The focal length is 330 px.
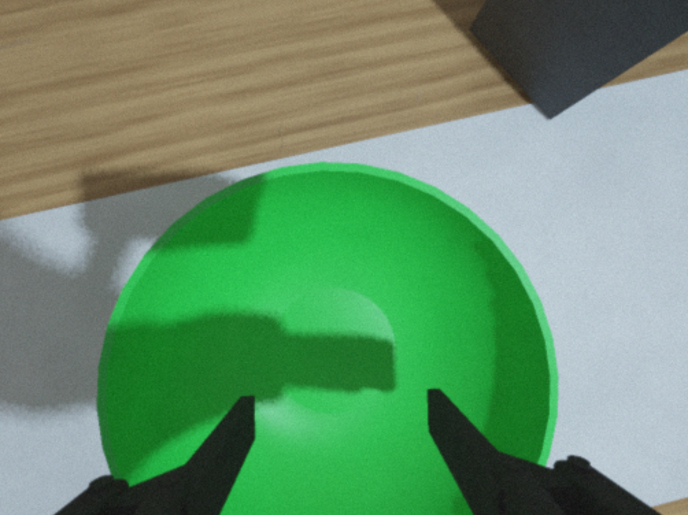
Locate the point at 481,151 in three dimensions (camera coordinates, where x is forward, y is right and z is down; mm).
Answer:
(169, 71, -55)

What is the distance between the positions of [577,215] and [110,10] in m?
0.259

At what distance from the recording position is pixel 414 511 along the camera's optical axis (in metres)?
0.135

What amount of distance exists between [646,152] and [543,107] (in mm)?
61

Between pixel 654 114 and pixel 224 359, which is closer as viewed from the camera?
pixel 224 359

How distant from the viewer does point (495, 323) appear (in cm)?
13.5

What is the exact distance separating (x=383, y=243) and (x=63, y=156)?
16.3cm

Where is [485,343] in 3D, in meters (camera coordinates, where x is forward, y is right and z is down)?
(0.140, 0.061, 0.037)

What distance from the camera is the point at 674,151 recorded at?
173mm

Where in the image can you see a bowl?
[326, 345]

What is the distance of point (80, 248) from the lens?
0.162 m

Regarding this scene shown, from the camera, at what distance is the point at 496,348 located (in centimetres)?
13.6

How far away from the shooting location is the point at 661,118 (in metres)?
0.173

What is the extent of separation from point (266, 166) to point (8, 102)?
0.427ft

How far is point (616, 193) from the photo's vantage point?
0.171 m

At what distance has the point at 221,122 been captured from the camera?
16.5cm
